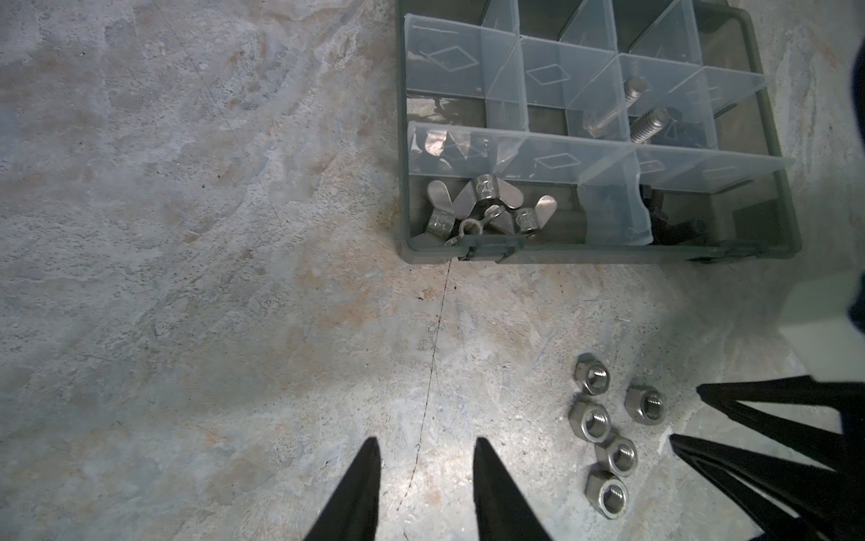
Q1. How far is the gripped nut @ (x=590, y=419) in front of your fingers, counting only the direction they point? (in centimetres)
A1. 9.1 cm

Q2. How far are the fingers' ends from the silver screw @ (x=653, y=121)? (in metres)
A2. 0.252 m

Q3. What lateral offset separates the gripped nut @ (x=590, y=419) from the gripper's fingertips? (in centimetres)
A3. right 12.1 cm

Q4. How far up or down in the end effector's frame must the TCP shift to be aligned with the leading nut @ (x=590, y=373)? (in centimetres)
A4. down 7.4 cm

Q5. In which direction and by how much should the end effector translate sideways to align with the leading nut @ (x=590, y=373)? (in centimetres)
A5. right 12.5 cm

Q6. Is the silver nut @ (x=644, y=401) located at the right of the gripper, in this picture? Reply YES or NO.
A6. YES

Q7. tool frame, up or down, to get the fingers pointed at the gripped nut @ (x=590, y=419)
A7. down

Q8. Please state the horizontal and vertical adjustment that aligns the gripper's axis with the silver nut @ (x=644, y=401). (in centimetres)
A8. right 16.6 cm, down 9.3 cm

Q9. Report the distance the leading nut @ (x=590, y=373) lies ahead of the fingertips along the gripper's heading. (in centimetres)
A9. 11.0 cm

